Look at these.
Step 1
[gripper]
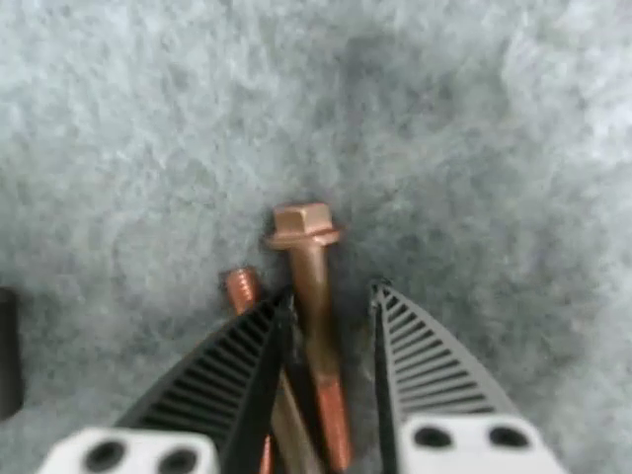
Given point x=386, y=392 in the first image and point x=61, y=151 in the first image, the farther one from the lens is point x=61, y=151 in the first image.
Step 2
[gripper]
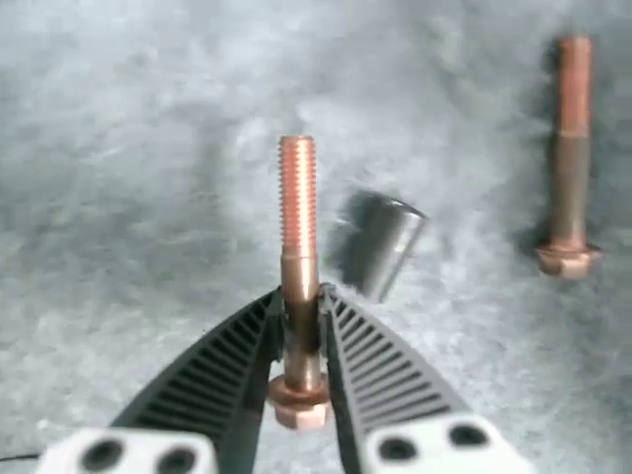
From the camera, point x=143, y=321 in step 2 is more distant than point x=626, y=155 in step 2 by 1.2 in.
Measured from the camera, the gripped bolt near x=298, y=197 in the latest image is 4.8 in away.
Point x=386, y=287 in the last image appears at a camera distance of 6.4 in.
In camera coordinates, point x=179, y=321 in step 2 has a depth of 6.8 in.
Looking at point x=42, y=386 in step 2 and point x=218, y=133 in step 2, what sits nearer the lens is point x=218, y=133 in step 2.
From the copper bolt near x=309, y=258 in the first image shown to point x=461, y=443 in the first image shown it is 2.3 in.
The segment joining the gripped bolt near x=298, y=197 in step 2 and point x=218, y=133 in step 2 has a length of 1.8 in.
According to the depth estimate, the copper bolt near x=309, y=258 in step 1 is 4.5 in from the camera.
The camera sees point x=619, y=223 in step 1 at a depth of 4.5 in.
